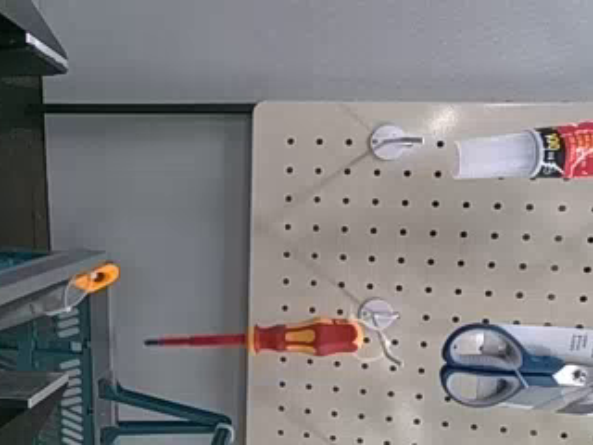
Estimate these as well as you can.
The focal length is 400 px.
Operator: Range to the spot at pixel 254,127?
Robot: 410 millimeters
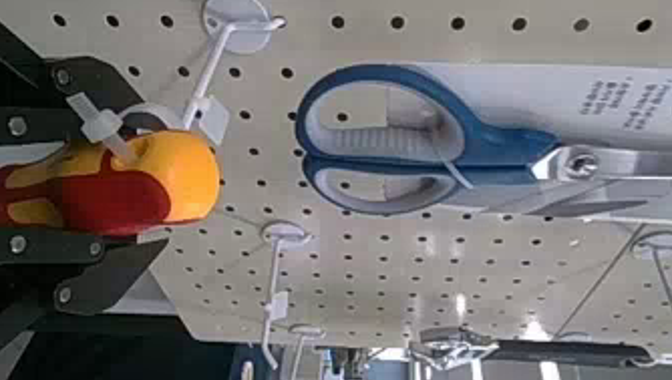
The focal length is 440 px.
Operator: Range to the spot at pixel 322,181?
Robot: 175 millimeters
